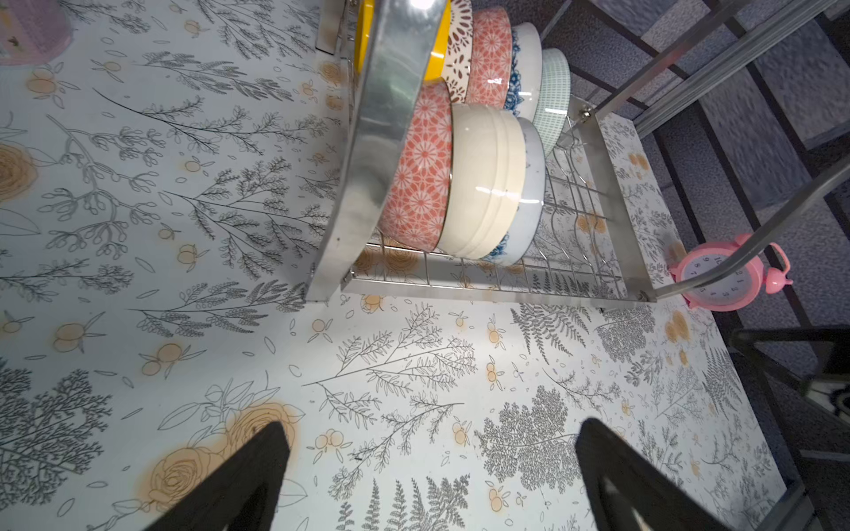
image from the wrist: is it up or down to get on the pink patterned bowl at 417,200
=> Up.
Ignoring left-right and up-down, how far ahead of the fingers along the tool axis is the pink patterned bowl at 417,200? Answer in mm.
=> 115 millimeters.
Tell me the sideways offset of the pink patterned bowl at 417,200 relative to the end effector. Answer in mm.
=> Left by 7 millimeters.
